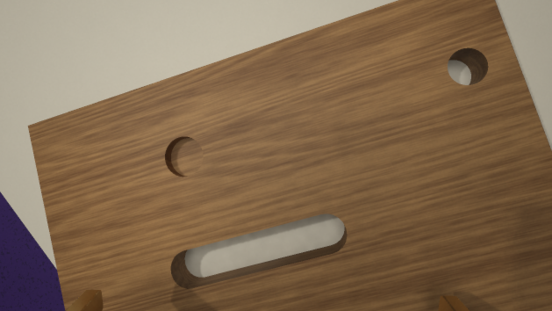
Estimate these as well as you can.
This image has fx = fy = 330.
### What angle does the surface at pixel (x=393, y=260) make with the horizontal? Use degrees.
0°.

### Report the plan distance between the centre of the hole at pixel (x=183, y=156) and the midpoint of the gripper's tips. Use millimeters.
61 mm.

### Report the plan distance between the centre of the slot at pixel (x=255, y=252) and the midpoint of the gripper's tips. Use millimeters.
13 mm.

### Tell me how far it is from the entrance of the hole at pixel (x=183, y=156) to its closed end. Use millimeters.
5 mm.

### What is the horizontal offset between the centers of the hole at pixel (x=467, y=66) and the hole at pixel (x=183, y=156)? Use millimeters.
112 mm.

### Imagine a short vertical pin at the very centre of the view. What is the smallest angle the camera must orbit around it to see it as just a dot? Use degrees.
8°.

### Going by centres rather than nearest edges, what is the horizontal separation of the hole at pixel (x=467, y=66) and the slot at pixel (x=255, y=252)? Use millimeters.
104 mm.

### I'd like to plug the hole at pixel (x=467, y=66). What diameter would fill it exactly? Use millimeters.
14 mm.

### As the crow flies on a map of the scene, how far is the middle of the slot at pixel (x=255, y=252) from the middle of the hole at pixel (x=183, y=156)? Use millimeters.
47 mm.

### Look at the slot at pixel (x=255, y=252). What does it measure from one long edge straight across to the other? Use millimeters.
15 mm.

